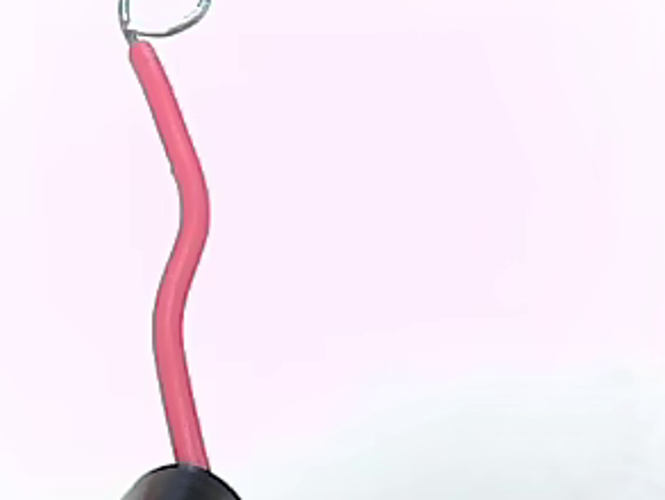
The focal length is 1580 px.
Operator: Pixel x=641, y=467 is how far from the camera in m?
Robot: 0.199
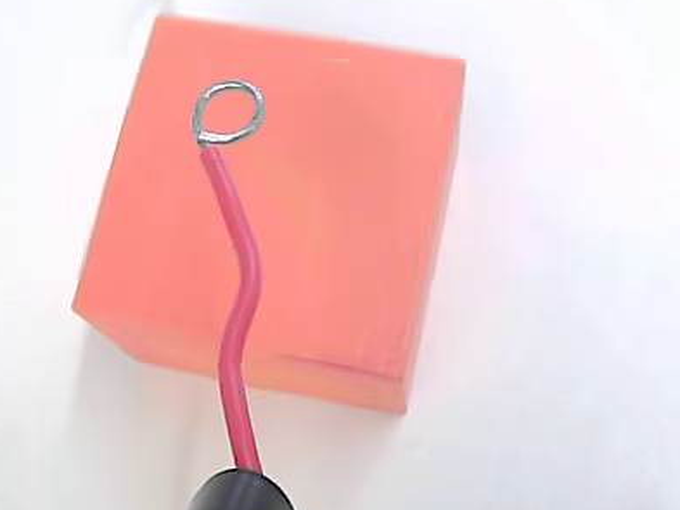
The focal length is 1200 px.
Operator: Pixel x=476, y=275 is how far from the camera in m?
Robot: 0.180
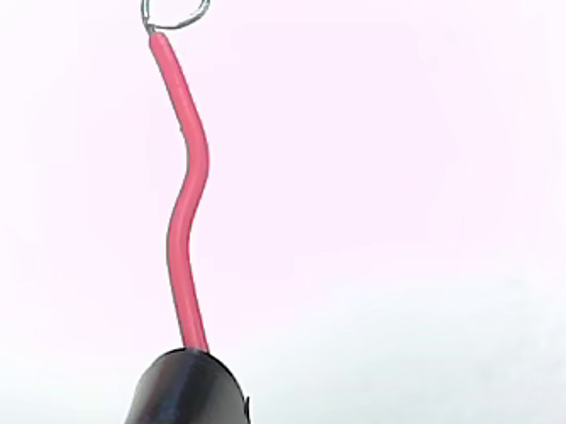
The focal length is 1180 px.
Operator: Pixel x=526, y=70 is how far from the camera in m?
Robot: 0.220
